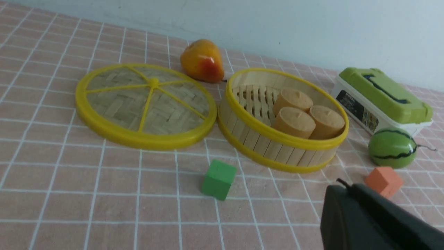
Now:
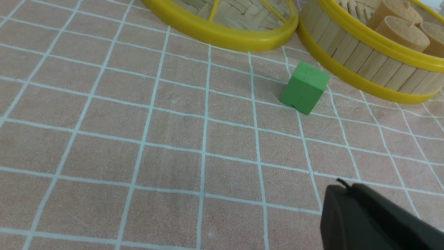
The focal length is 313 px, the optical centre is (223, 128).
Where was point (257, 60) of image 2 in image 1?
[182, 156]
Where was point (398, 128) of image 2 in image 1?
[299, 198]
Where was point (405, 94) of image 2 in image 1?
[303, 167]
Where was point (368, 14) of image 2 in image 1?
[275, 97]
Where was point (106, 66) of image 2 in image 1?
[51, 190]
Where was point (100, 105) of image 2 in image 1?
[46, 229]
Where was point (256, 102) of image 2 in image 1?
[180, 197]
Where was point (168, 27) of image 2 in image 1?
[104, 140]
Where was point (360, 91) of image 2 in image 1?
[268, 168]
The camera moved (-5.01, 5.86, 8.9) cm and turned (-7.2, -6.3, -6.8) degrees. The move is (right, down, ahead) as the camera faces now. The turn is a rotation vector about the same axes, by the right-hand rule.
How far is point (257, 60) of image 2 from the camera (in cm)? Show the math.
Same point in image 1: (182, 156)
Lens distortion: small
Corrected for the turn = (182, 156) rotated by (7.2, 6.3, 6.8) degrees = (216, 114)
Disparity in y = 114 - 60 = 54 px
Pixels from centre = 114 - 128 = -14 px
Depth = (focal length * move down - pixels from centre * move ahead) / disparity = (313 * 5.86 - (-14) * 8.9) / 54 = (1834.18 - (-124.6)) / 54 = 1958.78 / 54 = 36.3 cm
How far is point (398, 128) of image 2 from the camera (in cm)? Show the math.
Same point in image 1: (299, 198)
Lens distortion: small
Corrected for the turn = (299, 198) rotated by (7.2, 6.3, 6.8) degrees = (328, 170)
Disparity in x = 328 - 398 = -70 px
Pixels from centre = 328 - 223 = 105 px
Depth = (focal length * move right - pixels from centre * move ahead) / disparity = (313 * (-5.01) - 105 * 8.9) / (-70) = (-1568.13 - 934.5) / (-70) = -2502.63 / (-70) = 35.8 cm
